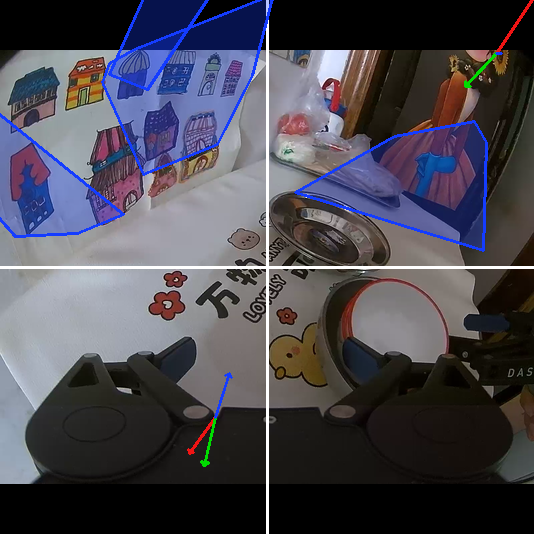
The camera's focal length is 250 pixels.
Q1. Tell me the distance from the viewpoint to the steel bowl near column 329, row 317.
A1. 169mm

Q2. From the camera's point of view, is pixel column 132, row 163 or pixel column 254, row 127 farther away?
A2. Pixel column 254, row 127

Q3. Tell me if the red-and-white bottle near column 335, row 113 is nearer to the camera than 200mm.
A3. No

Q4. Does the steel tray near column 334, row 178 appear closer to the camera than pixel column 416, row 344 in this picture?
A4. No

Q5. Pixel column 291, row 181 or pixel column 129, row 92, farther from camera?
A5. Pixel column 291, row 181

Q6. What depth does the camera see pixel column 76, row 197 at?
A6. 185mm

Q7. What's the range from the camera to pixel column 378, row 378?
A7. 74mm

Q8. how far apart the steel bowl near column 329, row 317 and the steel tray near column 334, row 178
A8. 404mm

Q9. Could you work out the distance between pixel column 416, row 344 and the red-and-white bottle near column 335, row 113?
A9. 574mm

